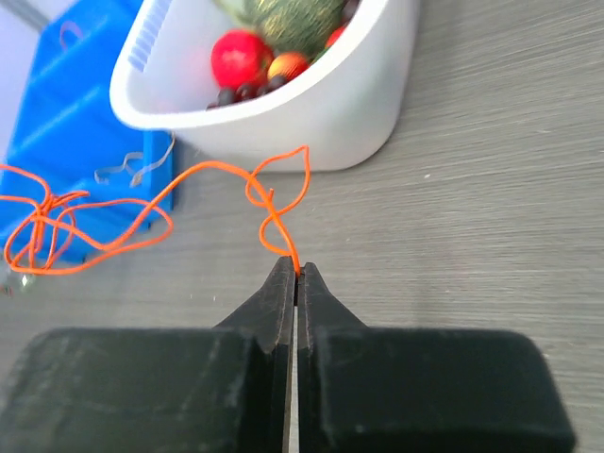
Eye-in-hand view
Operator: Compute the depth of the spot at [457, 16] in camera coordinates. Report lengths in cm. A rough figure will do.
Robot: 38 cm
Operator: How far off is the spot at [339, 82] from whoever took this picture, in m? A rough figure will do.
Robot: 0.25 m
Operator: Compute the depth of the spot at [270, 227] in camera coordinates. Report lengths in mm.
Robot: 392 mm
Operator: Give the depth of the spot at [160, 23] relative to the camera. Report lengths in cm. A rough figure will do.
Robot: 40 cm
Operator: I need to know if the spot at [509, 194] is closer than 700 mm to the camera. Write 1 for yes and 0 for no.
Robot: 1
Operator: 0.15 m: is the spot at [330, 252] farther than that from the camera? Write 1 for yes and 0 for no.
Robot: 1
